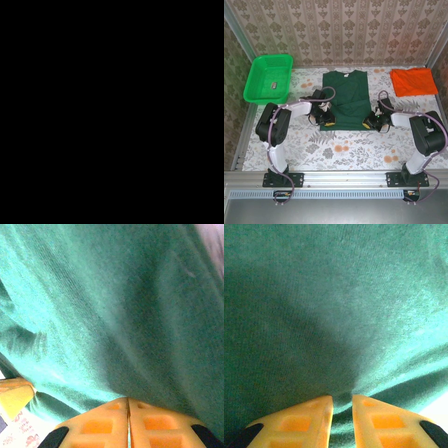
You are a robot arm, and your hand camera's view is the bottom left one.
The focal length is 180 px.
The separation between the fingertips and the green cloth near <117, 316> measures 4.6cm.
